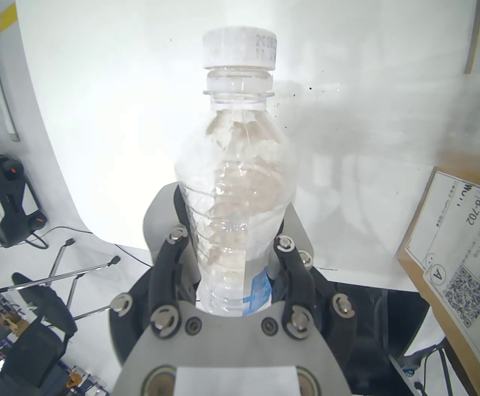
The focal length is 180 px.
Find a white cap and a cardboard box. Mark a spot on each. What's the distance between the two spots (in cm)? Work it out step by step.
White cap: pixel (230, 45), depth: about 6.6 cm
Cardboard box: pixel (417, 238), depth: about 14.7 cm
Gap across the image: about 18.8 cm
Depth gap = 14.7 - 6.6 = 8.1 cm
Distance = sqrt(gap across the image^2 + depth gap^2) = sqrt(18.8^2 + 8.1^2) = 20.5 cm
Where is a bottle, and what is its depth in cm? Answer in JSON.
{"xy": [235, 167], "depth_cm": 7.8}
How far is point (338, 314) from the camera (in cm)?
6.7
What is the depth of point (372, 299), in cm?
58.6
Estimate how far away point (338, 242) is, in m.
0.183
